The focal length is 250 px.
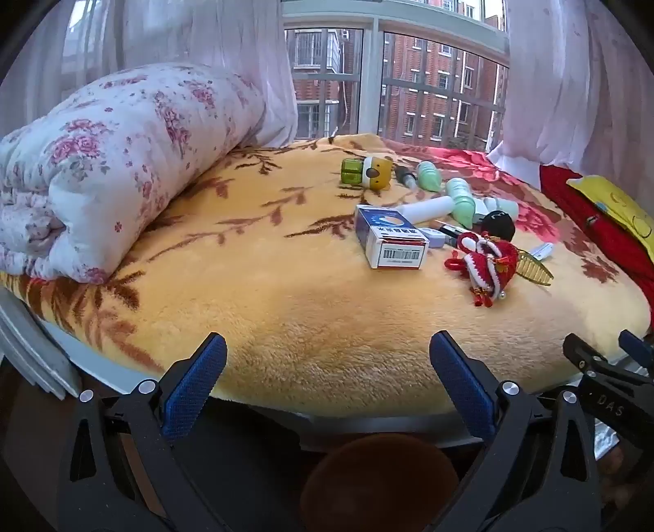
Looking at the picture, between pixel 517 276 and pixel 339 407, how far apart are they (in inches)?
9.13

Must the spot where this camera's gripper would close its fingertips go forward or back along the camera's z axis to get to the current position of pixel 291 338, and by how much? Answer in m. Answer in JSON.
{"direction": "forward", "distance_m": 0.035}

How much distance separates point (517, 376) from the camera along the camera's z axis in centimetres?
14.9

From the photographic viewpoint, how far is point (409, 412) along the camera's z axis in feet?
0.52

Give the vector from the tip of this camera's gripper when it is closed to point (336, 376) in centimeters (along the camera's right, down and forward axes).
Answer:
(0.5, 3.9, 2.6)

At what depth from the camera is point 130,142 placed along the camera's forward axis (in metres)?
0.19

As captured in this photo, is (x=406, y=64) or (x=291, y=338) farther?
(x=406, y=64)

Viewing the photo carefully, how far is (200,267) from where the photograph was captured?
0.714 ft

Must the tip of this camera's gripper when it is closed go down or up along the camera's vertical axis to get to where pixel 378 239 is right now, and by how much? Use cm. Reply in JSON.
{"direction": "up", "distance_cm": 5.7}

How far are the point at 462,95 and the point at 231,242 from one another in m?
0.89

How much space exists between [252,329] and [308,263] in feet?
0.29

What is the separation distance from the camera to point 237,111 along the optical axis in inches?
17.44

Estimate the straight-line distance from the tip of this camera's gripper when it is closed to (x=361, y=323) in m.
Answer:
0.05

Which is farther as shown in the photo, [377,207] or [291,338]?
[377,207]

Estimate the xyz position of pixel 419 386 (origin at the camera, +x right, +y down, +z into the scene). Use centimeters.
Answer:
(6.3, 8.4, 15.3)

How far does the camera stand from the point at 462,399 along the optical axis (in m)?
0.07

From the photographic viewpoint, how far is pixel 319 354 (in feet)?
0.53

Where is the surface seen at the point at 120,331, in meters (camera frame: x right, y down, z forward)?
(-0.181, 0.057, 0.157)

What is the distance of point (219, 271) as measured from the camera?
0.708ft

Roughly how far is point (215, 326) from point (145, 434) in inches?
5.05

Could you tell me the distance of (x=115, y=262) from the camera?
0.640 ft

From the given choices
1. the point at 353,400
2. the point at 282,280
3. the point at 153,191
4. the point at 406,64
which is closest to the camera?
the point at 353,400

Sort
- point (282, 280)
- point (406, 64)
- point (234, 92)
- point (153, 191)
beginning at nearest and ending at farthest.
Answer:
point (282, 280), point (153, 191), point (234, 92), point (406, 64)

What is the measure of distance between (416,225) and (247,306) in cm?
26.5

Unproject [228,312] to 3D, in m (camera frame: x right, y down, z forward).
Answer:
(-0.075, 0.035, 0.176)

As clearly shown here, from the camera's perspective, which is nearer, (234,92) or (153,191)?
(153,191)

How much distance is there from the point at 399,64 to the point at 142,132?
77.7cm
